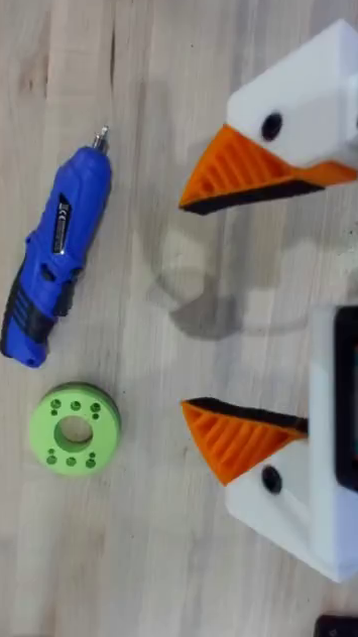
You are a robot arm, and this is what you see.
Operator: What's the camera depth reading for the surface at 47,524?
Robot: 39.4cm
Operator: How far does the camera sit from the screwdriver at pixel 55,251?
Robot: 31.8cm
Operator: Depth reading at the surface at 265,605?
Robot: 41.6cm
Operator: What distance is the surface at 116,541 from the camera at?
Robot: 40.0cm
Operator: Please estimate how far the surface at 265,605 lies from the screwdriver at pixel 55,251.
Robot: 44.0cm
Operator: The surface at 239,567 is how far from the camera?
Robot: 40.9cm
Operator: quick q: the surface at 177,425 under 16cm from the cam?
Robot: No
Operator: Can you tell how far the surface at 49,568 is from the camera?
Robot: 40.1cm
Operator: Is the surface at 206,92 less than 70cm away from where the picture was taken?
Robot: Yes
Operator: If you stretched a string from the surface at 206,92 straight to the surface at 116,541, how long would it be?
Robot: 46.5cm
